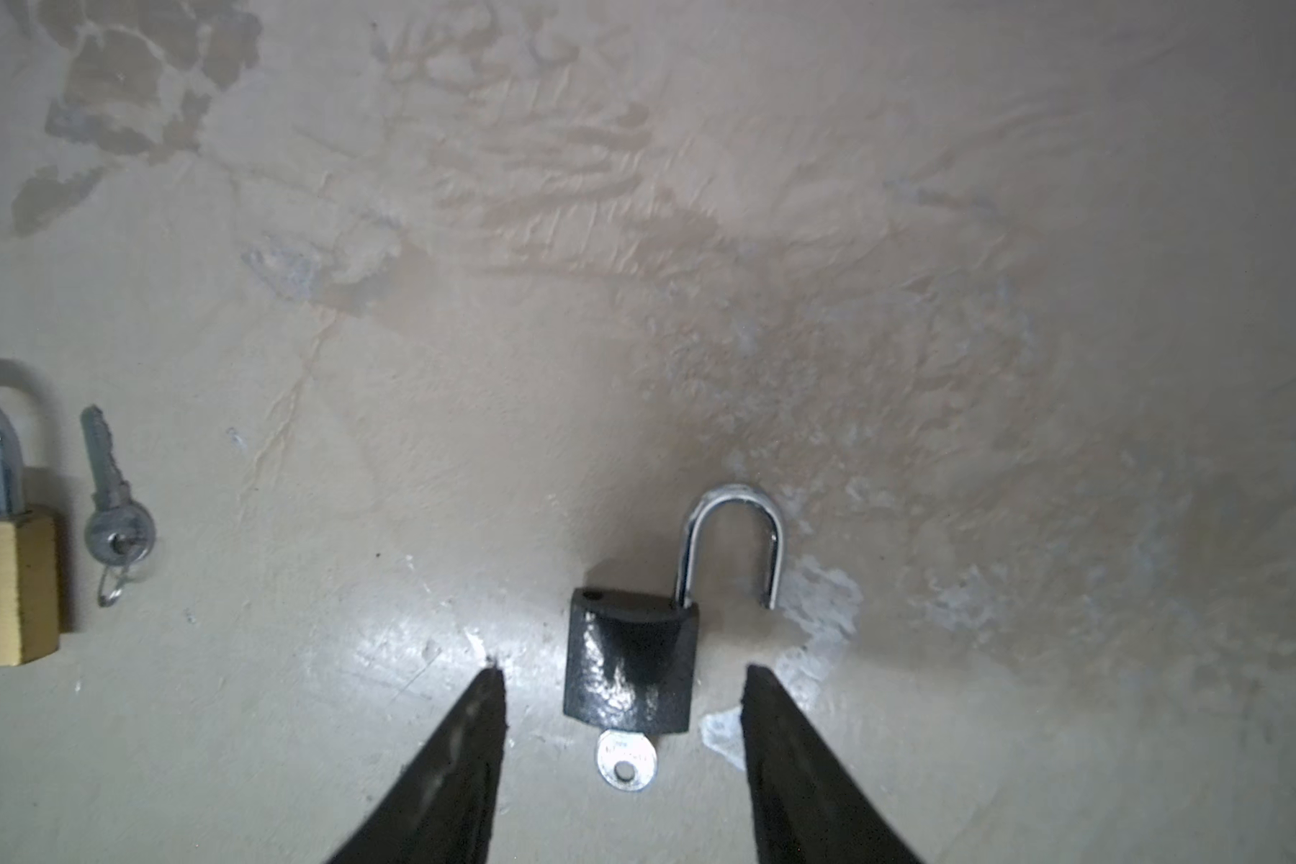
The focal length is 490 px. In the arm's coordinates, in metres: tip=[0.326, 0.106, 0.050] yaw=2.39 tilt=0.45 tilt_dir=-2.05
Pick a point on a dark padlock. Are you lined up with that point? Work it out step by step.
Dark padlock: at (630, 646)
Spot straight below the gripper: (632, 648)
Offset right in the picture: about 0.000 m
Offset up in the picture: about 0.000 m
Picture right, in the arm's axes = (cos(yaw), sin(yaw)) = (cos(2.39), sin(2.39)) = (-0.731, 0.683)
Picture up, in the arm's axes = (-sin(yaw), cos(yaw)) = (-0.683, -0.731)
Move = offset right * picture right + offset up * picture up = 0.000 * (-0.731, 0.683) + 0.000 * (-0.683, -0.731) = (0.000, 0.000) m
Target = tip + move = (0.326, 0.106) + (0.000, 0.000) = (0.326, 0.106) m
Distance to move = sqrt(0.000^2 + 0.000^2) = 0.000 m
Lined up (within 0.02 m)? 0.000 < 0.02, so yes
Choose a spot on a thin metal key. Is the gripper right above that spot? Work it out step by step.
Thin metal key: at (122, 532)
Spot straight below the gripper: (632, 648)
Offset right in the picture: about -0.151 m
Offset up in the picture: about 0.021 m
Picture right, in the arm's axes = (cos(yaw), sin(yaw)) = (cos(2.39), sin(2.39)) = (-0.731, 0.683)
Picture up, in the arm's axes = (-sin(yaw), cos(yaw)) = (-0.683, -0.731)
Move = offset right * picture right + offset up * picture up = -0.151 * (-0.731, 0.683) + 0.021 * (-0.683, -0.731) = (0.096, -0.118) m
Target = tip + move = (0.326, 0.106) + (0.096, -0.118) = (0.422, -0.012) m
Distance to move = sqrt(0.096^2 + (-0.118)^2) = 0.152 m
Lined up (within 0.02 m)? 0.152 >= 0.02, so no
